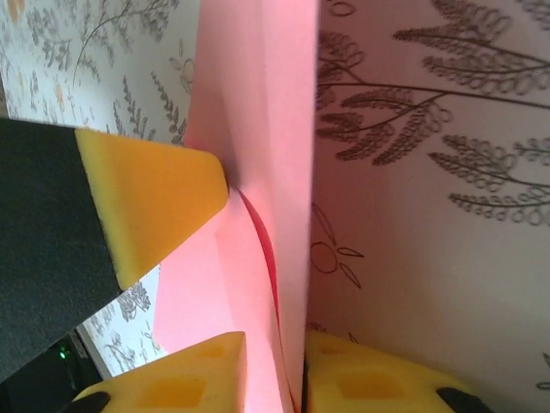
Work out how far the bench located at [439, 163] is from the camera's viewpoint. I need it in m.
approx. 0.066 m
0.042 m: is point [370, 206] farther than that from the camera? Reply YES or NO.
YES
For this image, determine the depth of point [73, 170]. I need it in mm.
approx. 76 mm
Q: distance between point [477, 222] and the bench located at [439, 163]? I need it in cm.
approx. 1.2 cm
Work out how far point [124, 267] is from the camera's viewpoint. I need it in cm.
approx. 8.1 cm
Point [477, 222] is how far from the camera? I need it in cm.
approx. 6.3 cm
